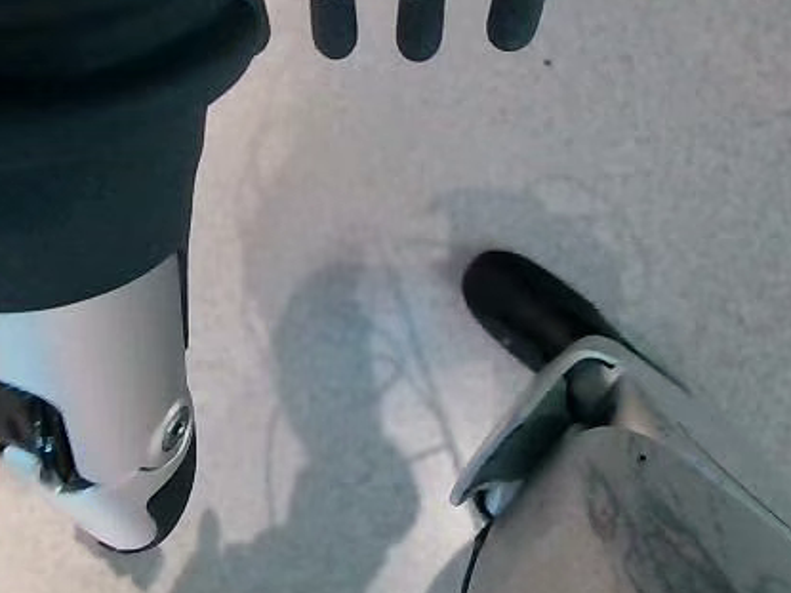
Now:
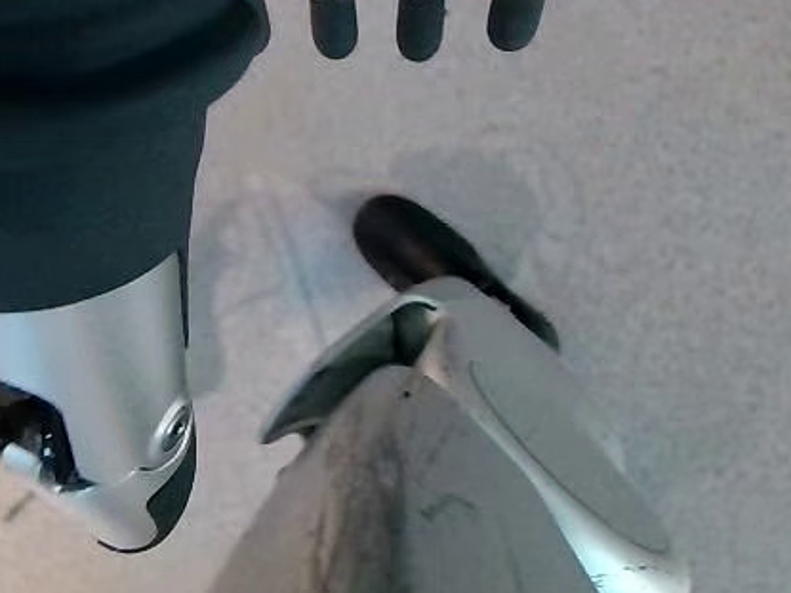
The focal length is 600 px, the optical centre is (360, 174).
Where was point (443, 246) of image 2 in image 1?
[562, 305]
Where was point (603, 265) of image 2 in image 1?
[742, 327]
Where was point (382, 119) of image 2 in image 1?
[487, 173]
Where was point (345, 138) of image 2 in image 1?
[450, 194]
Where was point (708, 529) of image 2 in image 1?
out of view
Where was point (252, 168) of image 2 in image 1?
[355, 226]
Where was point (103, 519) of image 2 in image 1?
on the gripper
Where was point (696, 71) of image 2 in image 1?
out of view
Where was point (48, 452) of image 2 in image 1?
on the gripper
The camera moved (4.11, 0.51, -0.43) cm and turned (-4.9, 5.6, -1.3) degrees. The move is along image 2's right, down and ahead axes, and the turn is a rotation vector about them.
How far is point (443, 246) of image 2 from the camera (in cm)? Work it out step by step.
Same point in image 1: (562, 305)
Lens distortion: small
With the camera's turn undone = (562, 305) rotated by (4.9, -5.6, 1.3) degrees = (494, 253)
Disparity in x = 494 - 443 = 51 px
Pixels from centre = 494 - 360 = 134 px
Depth = (focal length * move right - pixels from centre * move ahead) / disparity = (600 * 4.11 - 134 * (-0.43)) / 51 = (2466 - (-57.62)) / 51 = 2523.62 / 51 = 49.5 cm
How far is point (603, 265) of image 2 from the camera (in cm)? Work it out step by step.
Same point in image 1: (742, 327)
Lens distortion: small
With the camera's turn undone = (742, 327) rotated by (4.9, -5.6, 1.3) degrees = (656, 274)
Disparity in x = 656 - 603 = 53 px
Pixels from centre = 656 - 360 = 296 px
Depth = (focal length * move right - pixels from centre * move ahead) / disparity = (600 * 4.11 - 296 * (-0.43)) / 53 = (2466 - (-127.28)) / 53 = 2593.28 / 53 = 48.9 cm
